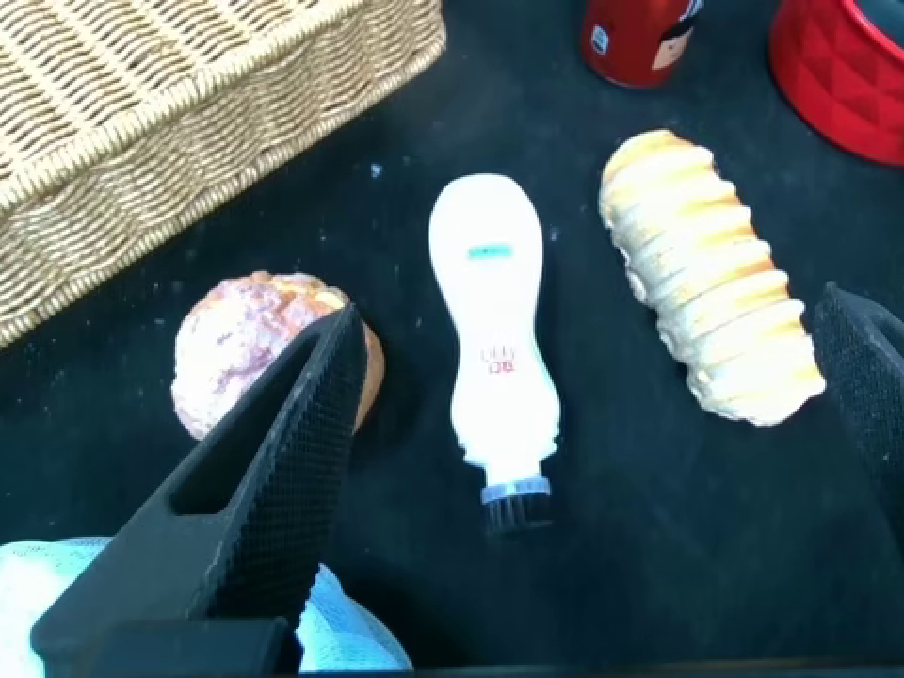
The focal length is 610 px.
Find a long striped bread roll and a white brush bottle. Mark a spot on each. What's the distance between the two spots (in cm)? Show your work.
Long striped bread roll: at (705, 275), depth ~ 26.1 cm
White brush bottle: at (486, 236), depth ~ 25.3 cm
Gap in the image plane ~ 9.4 cm
Depth gap = 26.1 - 25.3 = 0.8 cm
Distance = sqrt(gap in the image plane**2 + depth gap**2) = sqrt(9.4**2 + 0.8**2) = 9.4 cm
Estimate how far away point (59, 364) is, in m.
0.245
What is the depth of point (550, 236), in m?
0.296
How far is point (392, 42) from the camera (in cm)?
28.9
